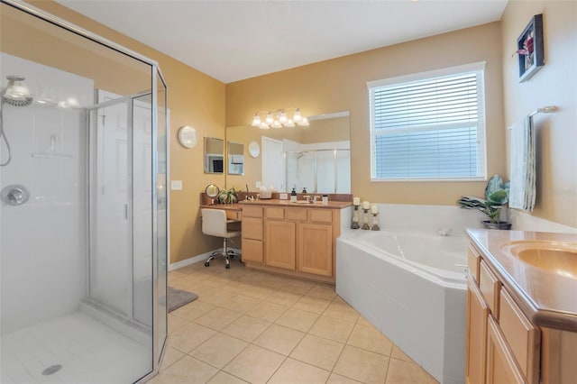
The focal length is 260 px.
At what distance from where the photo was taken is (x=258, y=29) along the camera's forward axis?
2.72m

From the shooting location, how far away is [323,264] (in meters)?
2.83

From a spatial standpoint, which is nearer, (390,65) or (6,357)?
(6,357)

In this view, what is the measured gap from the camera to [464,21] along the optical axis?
257 centimetres

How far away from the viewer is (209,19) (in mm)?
2557

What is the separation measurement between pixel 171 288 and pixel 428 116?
342cm

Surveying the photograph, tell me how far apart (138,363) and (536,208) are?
2838 millimetres

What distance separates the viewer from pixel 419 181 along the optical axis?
9.59 feet

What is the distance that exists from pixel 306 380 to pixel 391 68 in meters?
3.17

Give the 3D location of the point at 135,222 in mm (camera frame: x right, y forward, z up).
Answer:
(-1222, 2051, -242)

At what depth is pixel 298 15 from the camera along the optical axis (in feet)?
8.19

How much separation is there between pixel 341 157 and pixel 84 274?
9.46 ft

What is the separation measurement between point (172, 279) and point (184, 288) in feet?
1.16

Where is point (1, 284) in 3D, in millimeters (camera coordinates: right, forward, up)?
(-1956, 1747, -630)

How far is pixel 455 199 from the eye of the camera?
2748 millimetres

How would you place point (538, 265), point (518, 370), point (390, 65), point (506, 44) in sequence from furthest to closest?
point (390, 65) > point (506, 44) > point (538, 265) > point (518, 370)

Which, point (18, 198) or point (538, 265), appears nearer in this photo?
point (538, 265)

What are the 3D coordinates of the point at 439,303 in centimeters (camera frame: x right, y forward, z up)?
(87, 148, -64)

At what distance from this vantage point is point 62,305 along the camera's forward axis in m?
2.05

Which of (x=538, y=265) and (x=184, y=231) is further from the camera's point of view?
(x=184, y=231)

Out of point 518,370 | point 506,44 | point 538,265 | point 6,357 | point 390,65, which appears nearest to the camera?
point 518,370

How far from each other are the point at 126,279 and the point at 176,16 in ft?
8.15

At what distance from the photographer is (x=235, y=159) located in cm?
411
